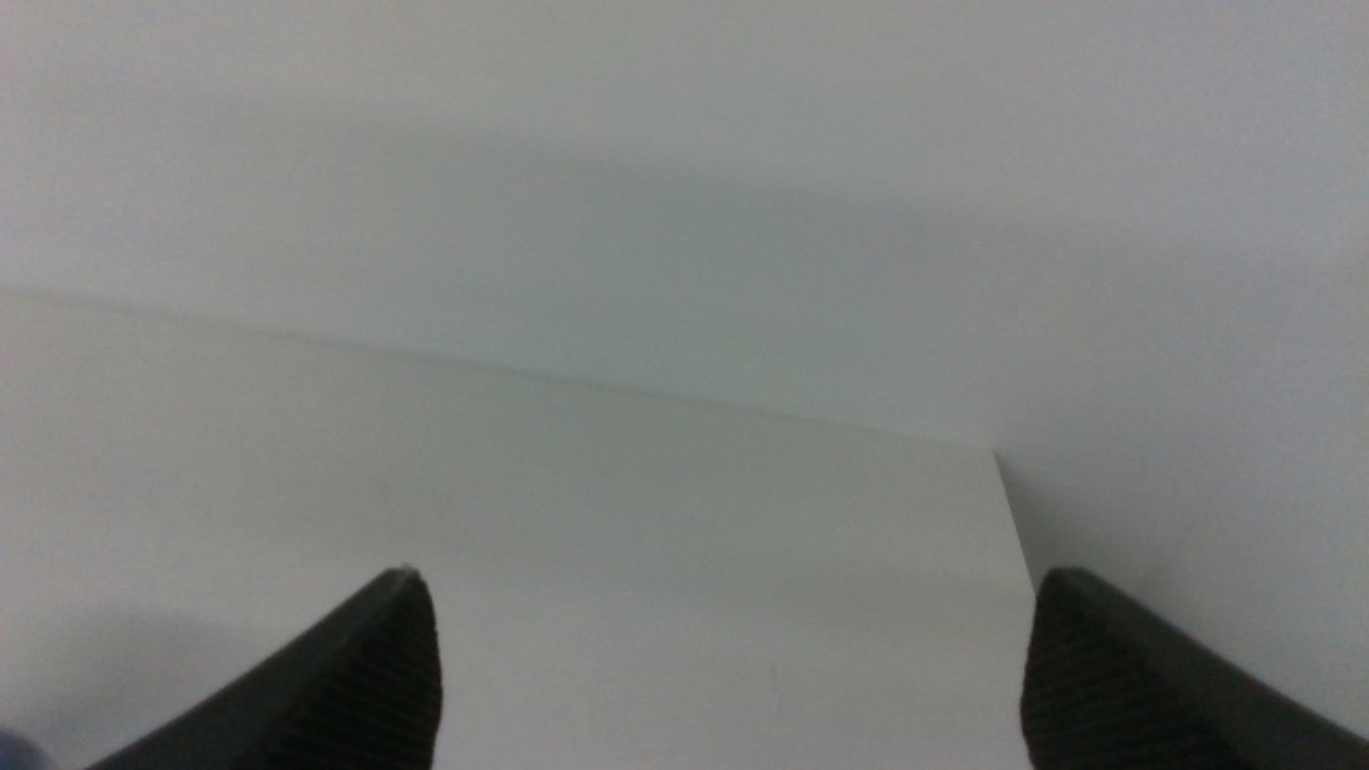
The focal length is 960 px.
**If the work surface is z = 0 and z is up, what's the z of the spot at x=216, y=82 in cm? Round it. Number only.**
17

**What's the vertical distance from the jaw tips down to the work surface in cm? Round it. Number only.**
29

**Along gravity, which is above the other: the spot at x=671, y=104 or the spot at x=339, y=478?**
spot at x=671, y=104

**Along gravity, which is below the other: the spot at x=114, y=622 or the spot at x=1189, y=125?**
spot at x=114, y=622

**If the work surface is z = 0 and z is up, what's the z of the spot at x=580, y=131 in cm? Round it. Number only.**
18

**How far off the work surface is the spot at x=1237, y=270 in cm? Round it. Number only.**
16

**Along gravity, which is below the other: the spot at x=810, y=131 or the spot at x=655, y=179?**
spot at x=655, y=179

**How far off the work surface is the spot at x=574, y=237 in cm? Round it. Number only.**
11

